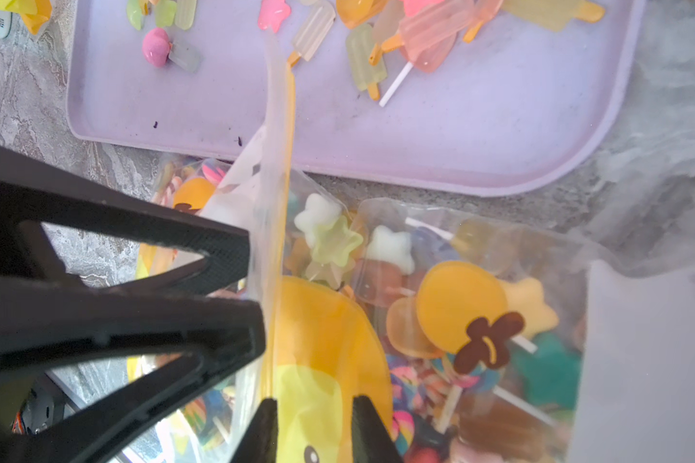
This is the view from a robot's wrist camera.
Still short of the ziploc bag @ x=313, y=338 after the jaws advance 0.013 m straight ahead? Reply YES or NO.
YES
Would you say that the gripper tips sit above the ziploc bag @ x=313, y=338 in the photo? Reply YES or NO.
NO
